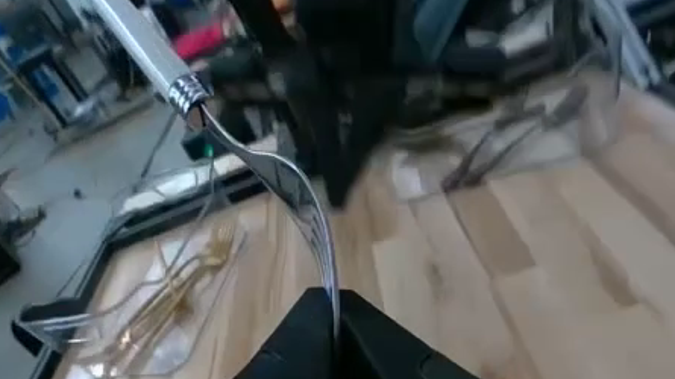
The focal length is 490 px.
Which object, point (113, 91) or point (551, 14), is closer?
point (551, 14)

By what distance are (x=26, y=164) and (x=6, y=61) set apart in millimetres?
1086

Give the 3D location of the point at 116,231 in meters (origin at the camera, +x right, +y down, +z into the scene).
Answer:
(-0.362, 0.067, 0.767)

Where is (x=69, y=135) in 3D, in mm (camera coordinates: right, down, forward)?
(-2965, -599, 5204)

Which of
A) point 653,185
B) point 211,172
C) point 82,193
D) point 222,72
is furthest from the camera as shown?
point 82,193

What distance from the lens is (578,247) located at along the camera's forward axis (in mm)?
421

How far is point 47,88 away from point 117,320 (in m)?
5.558

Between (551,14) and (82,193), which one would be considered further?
(82,193)

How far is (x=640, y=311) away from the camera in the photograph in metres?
0.352

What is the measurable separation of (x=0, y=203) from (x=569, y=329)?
4.622 m

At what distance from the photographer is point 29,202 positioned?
427.9cm

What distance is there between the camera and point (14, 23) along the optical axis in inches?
193.88

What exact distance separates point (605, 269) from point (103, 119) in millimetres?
5648

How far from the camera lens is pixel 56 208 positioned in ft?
12.858

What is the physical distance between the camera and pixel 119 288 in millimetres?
647

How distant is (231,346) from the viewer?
0.477 meters

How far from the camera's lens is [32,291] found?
9.352 ft
